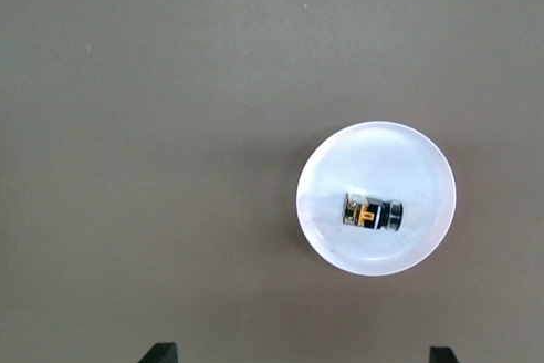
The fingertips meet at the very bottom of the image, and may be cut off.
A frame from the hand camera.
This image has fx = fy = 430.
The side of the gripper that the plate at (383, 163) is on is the right.
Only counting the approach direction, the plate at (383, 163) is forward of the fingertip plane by 14 inches.
